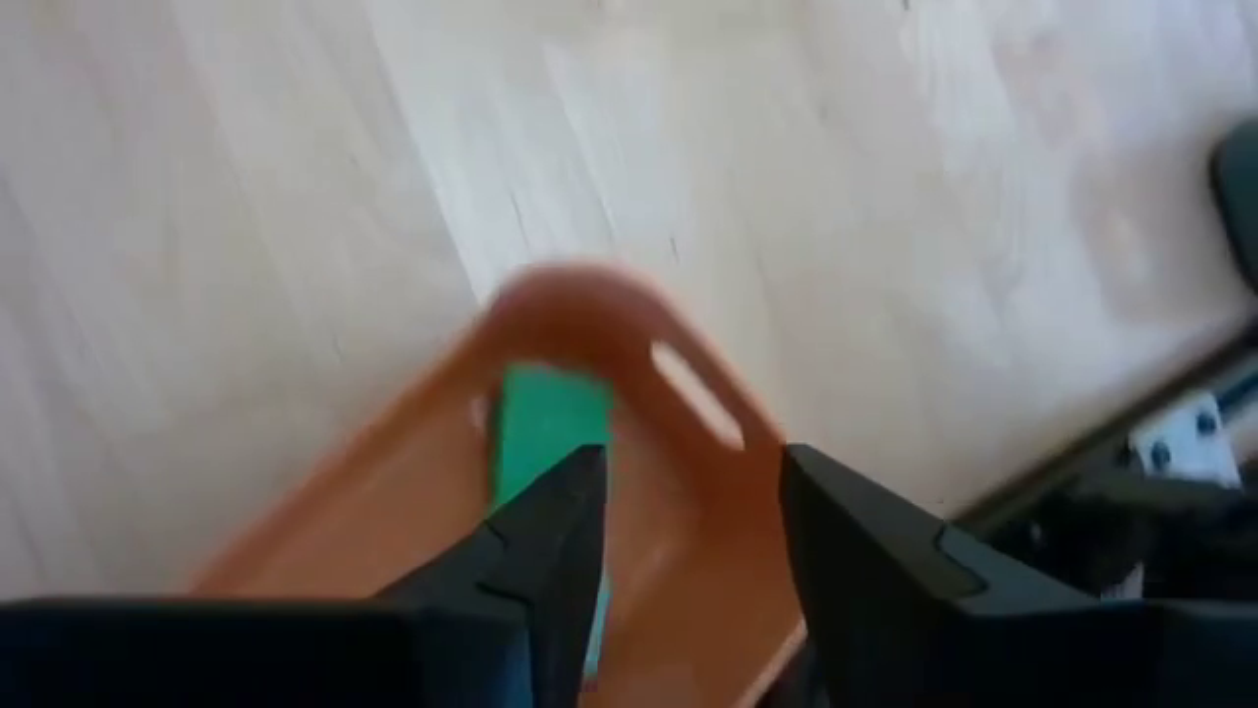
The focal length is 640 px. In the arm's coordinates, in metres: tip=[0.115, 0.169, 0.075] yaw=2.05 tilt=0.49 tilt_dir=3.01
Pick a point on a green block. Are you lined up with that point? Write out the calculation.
Green block: at (547, 433)
Going straight down, the gripper lands at: (588, 429)
Gap right in the image ≈ -0.012 m
Gap up in the image ≈ -0.001 m
Image right, in the arm's axes = (cos(yaw), sin(yaw)) = (cos(2.05), sin(2.05)) = (-0.461, 0.887)
Image up, in the arm's axes = (-sin(yaw), cos(yaw)) = (-0.887, -0.461)
Move = gap right · image right + gap up · image up = -0.012 · (-0.461, 0.887) + (-0.001) · (-0.887, -0.461) = (0.006, -0.010) m
New position = tip + move = (0.115, 0.169) + (0.006, -0.010) = (0.121, 0.159) m
Length of the move = √(0.006² + (-0.010)²) = 0.012 m
Lined up (within 0.02 m)? 0.012 < 0.02, so yes
